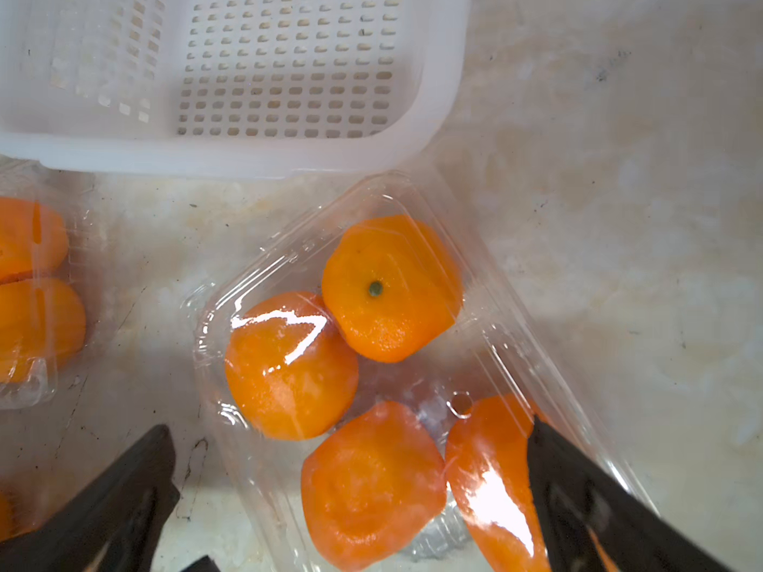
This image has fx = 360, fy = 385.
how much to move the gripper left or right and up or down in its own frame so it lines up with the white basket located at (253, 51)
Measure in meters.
left by 0.074 m, up by 0.086 m
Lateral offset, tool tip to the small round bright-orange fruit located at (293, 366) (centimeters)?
left by 2.8 cm
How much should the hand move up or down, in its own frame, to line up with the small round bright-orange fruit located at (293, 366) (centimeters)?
down by 5.0 cm
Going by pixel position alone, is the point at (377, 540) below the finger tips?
yes
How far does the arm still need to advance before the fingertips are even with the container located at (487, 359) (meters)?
0.105 m
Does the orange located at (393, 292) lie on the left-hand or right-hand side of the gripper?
right
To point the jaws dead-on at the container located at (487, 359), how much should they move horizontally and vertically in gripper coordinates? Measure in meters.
right by 0.085 m, down by 0.069 m
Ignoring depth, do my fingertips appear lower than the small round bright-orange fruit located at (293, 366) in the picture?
yes
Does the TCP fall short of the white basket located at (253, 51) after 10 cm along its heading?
yes
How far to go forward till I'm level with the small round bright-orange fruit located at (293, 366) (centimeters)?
8.0 cm
